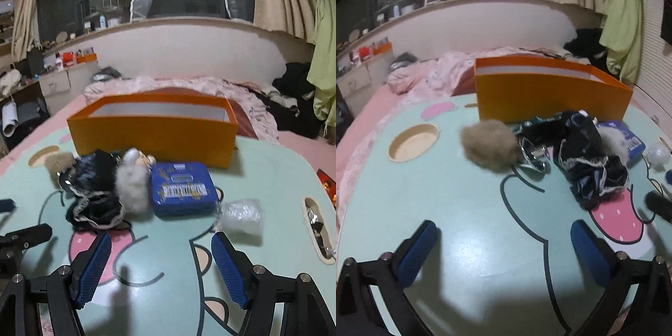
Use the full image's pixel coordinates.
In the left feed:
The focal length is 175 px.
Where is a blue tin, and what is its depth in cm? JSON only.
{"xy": [182, 190], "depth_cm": 16.7}
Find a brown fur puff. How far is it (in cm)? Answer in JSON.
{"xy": [58, 161], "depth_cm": 20.5}
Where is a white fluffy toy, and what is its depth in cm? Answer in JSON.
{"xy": [133, 181], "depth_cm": 15.9}
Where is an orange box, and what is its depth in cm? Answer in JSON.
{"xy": [153, 136], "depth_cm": 20.9}
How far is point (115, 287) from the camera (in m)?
0.121
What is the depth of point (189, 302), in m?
0.111
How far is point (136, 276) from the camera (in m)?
0.128
